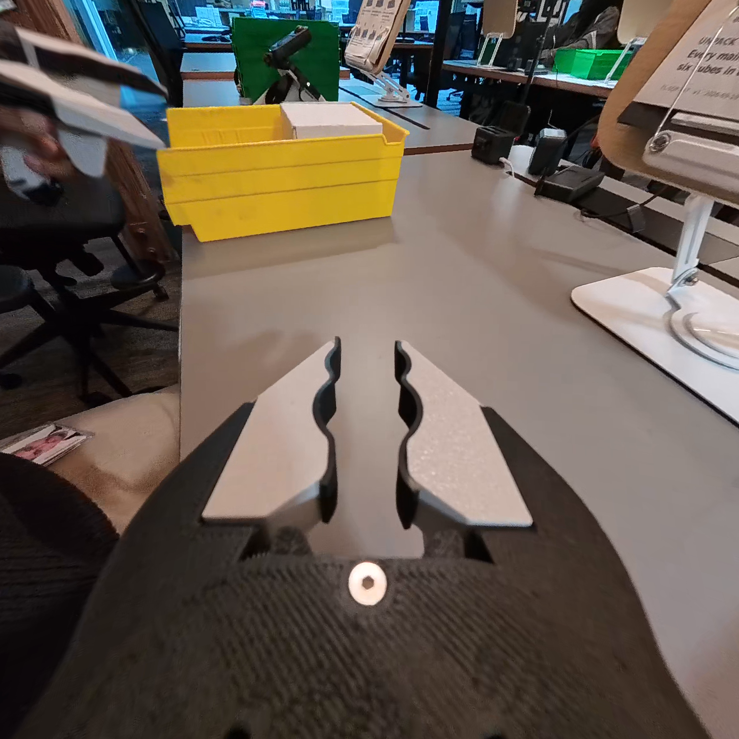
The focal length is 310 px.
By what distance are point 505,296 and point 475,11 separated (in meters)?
5.278

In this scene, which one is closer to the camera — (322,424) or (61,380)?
(322,424)

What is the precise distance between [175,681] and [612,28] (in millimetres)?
3305

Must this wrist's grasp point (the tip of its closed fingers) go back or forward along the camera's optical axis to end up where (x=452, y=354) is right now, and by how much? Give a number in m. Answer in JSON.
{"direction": "forward", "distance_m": 0.120}

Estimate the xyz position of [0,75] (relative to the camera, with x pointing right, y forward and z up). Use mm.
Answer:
(-243, 204, 194)

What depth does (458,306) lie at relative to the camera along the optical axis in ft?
1.043

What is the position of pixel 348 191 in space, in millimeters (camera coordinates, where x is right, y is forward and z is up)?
(-27, 406, 233)

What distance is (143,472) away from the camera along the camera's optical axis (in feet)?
0.927

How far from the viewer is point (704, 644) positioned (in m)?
0.146

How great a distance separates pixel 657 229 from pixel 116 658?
652 millimetres

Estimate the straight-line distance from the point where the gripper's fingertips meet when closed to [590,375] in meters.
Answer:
0.213

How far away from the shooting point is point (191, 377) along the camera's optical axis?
0.249 m

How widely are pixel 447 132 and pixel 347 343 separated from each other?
804mm

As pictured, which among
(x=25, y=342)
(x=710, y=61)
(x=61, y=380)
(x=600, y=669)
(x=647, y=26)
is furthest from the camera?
(x=647, y=26)

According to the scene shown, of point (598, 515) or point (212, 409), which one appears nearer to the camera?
point (598, 515)

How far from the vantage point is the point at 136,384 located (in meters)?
1.131

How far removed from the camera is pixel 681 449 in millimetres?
214

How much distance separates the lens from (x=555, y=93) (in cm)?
172.7

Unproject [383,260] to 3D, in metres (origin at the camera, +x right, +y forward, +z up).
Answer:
(0.017, 0.375, 0.132)

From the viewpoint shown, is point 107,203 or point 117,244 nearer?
point 107,203

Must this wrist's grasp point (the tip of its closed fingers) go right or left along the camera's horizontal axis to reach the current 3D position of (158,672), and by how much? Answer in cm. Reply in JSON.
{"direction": "left", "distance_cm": 2.8}

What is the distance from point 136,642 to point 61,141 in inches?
14.47

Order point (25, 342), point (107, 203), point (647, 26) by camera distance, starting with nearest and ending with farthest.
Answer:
point (107, 203)
point (25, 342)
point (647, 26)

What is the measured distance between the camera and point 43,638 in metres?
0.165

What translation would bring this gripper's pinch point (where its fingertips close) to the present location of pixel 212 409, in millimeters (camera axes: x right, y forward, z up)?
(-116, 76, -44)

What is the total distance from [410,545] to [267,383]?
0.154m

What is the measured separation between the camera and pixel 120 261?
5.538 feet
